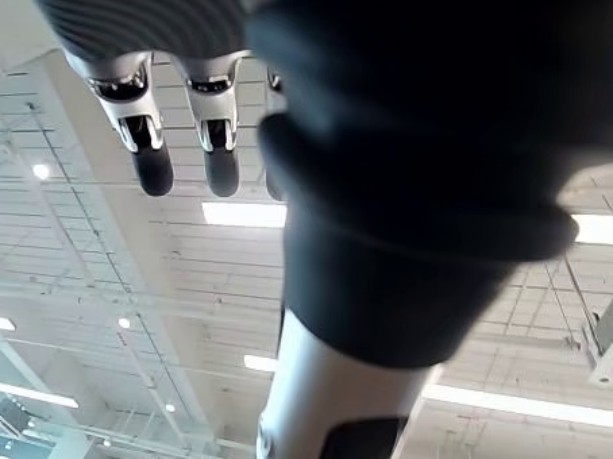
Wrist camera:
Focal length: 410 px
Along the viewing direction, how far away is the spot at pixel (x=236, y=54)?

approximately 9.7 cm

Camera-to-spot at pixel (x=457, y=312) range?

approximately 7.0 cm

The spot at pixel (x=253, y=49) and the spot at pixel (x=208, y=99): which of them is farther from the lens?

the spot at pixel (x=208, y=99)

